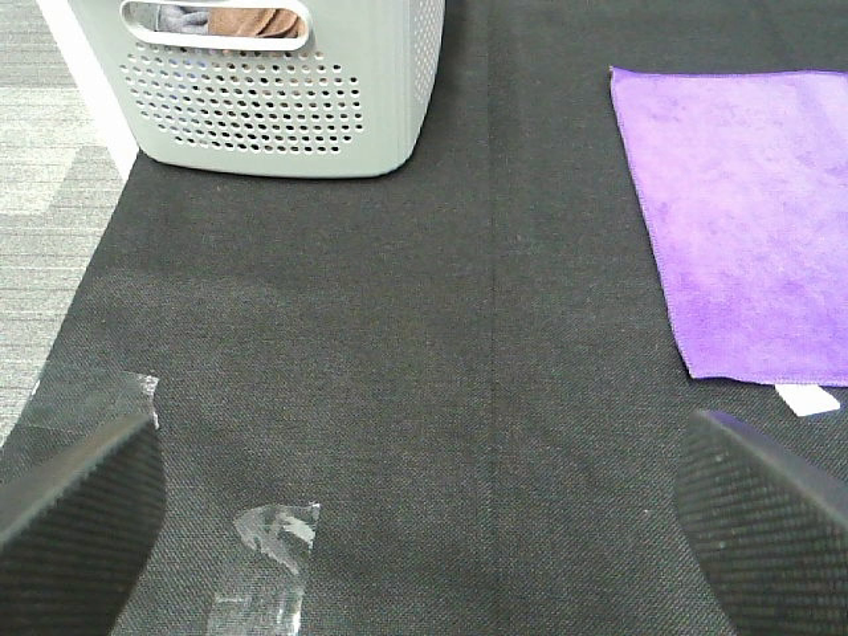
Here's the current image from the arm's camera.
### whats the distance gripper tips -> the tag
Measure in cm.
~33.4cm

